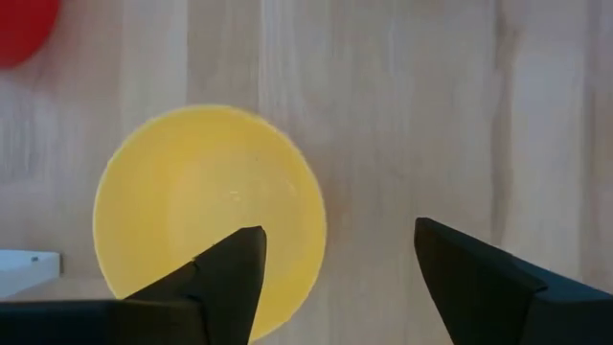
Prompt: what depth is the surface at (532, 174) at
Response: 17.7 centimetres.

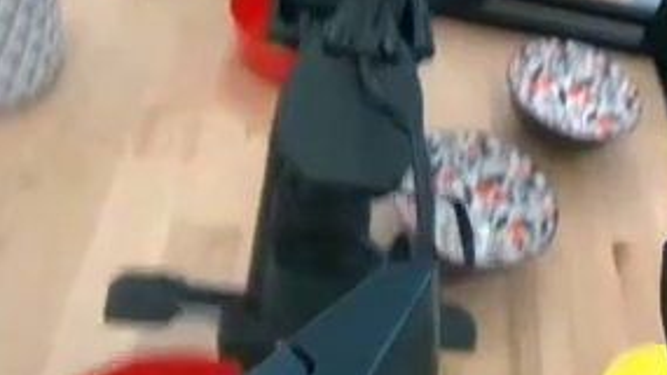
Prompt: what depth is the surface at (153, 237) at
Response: 53.9 centimetres.

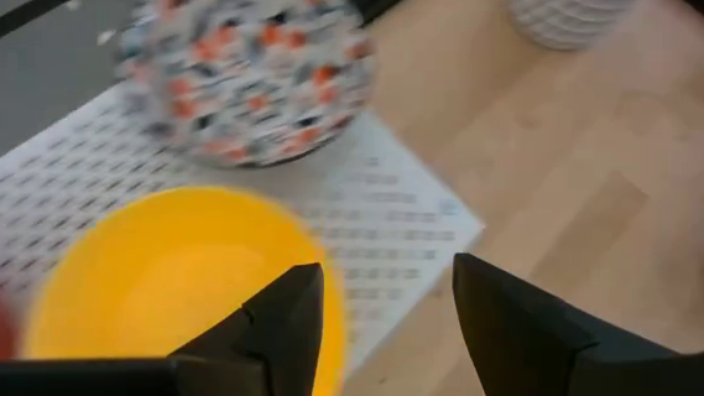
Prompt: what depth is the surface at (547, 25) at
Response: 44.6 centimetres.

